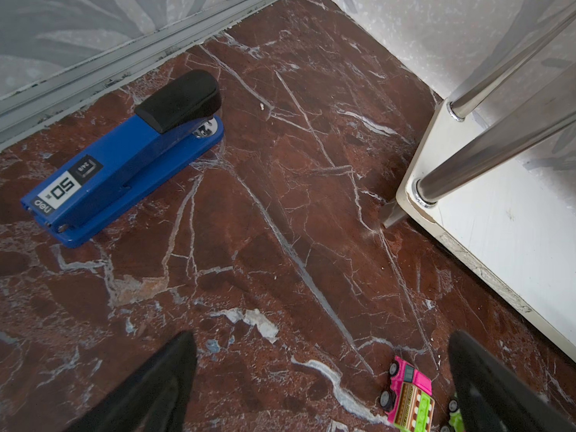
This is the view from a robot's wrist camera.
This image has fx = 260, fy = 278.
Seen from the camera, is the motion left or right when the hand shifts sideways from where the blue stapler at (111, 175) is to where the pink-and-green car at (407, 402) is?
Answer: right
Tap the blue stapler at (111, 175) on its side farthest from the pink-and-green car at (407, 402). Does it scoot right or left as the camera sees it?
Answer: right
